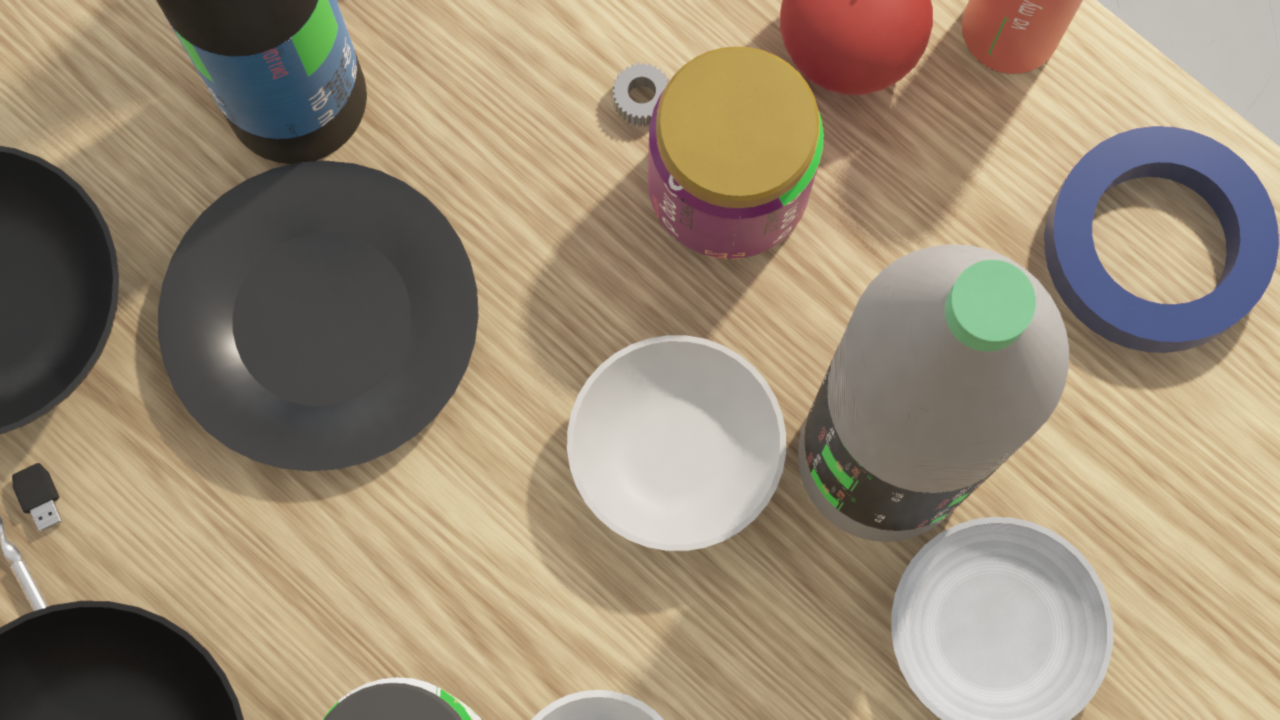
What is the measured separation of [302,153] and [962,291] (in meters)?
0.443

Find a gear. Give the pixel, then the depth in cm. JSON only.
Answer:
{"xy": [633, 81], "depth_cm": 102.3}

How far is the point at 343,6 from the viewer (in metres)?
1.043

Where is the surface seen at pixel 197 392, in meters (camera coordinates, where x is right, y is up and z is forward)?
(-0.225, -0.017, 0.980)

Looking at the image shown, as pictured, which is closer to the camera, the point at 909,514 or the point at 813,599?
the point at 909,514

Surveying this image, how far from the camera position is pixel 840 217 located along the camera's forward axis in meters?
1.017

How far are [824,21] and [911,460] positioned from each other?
29.1 centimetres

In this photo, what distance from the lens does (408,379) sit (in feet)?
3.236

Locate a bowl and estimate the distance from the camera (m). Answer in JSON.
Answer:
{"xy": [1002, 623], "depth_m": 0.964}

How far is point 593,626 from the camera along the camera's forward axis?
96.8 centimetres

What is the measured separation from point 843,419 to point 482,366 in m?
0.255

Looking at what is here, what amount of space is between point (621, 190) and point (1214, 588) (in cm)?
36.6

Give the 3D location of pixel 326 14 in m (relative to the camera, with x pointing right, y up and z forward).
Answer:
(-0.147, 0.162, 0.902)

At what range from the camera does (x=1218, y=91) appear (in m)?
1.743

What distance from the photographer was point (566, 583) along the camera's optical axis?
0.972 meters

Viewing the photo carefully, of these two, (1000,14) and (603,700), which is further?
(1000,14)

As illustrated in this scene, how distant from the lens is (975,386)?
71.7 cm

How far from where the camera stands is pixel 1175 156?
3.279ft
